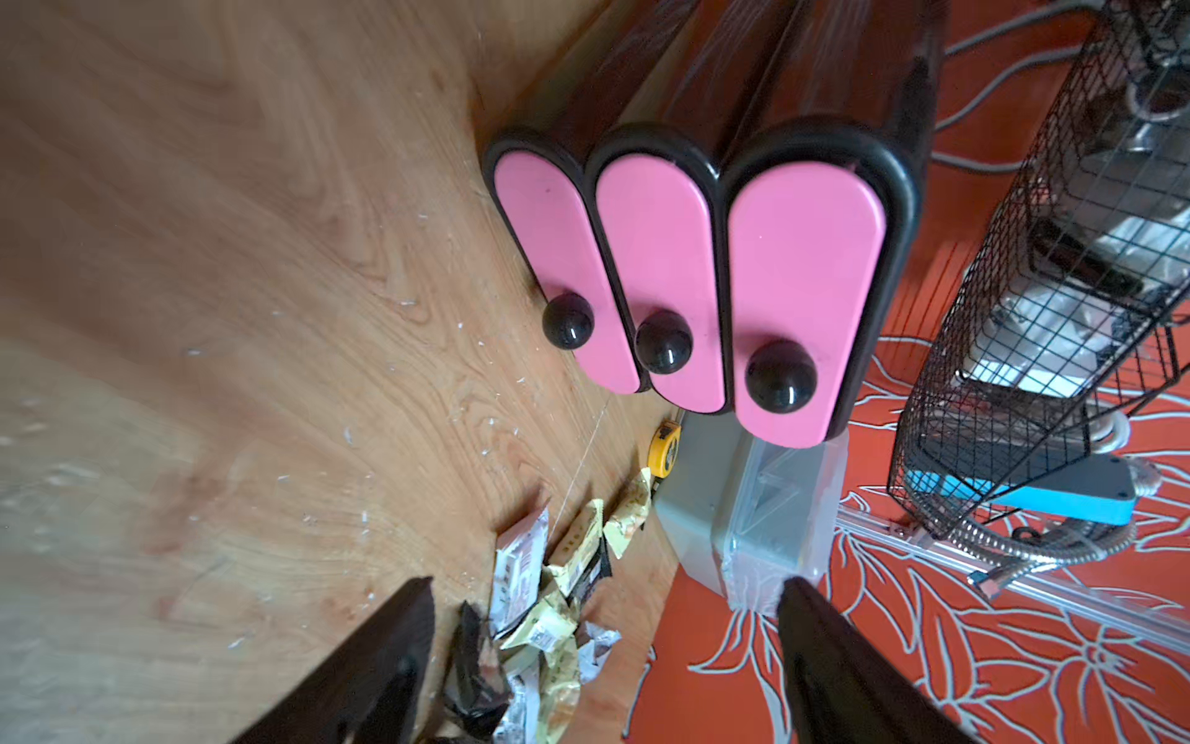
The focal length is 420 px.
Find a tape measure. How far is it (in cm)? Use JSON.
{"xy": [663, 447], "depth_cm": 51.3}
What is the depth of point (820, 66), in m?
0.147
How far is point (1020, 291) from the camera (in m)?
0.266
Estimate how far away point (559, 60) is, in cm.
24.5
